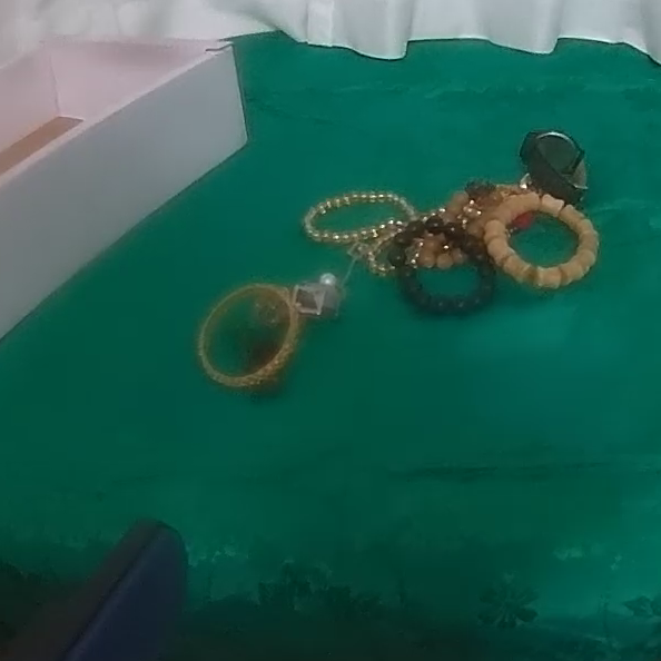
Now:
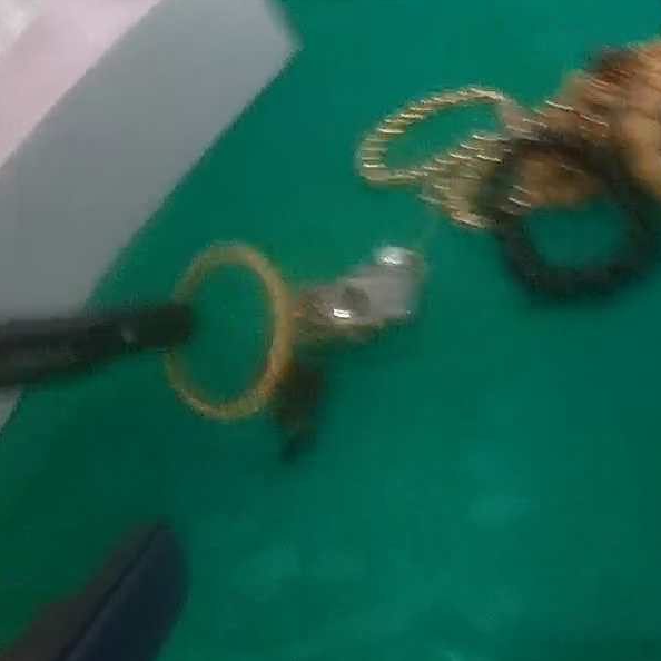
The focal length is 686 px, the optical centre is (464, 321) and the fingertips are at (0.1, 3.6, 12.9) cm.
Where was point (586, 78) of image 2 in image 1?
[464, 197]
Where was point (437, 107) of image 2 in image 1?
[361, 199]
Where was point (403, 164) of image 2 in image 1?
[337, 230]
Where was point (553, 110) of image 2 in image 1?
[442, 213]
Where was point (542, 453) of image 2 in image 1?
[421, 388]
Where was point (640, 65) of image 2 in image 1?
[496, 193]
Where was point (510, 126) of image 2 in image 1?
[413, 218]
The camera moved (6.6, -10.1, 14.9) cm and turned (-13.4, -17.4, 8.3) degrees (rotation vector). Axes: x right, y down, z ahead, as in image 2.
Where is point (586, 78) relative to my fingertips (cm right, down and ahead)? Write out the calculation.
Match in image 1: (464, 197)
Lens distortion: too large to triangulate
Estimated depth ~ 29.1 cm
Right of the camera ~ 5.5 cm
Down from the camera ~ -10.9 cm
Offset = (right, down, depth) - fingertips = (5.5, -10.9, 29.1) - (0.1, 3.6, 12.9) = (5.4, -14.5, 16.2) cm
Would closing now pinch that exact spot? no
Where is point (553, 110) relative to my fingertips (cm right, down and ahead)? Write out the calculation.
Match in image 1: (442, 213)
Lens distortion: too large to triangulate
Estimated depth ~ 30.3 cm
Right of the camera ~ 4.1 cm
Down from the camera ~ -9.7 cm
Offset = (right, down, depth) - fingertips = (4.1, -9.7, 30.3) - (0.1, 3.6, 12.9) = (4.0, -13.3, 17.4) cm
Would closing now pinch that exact spot? no
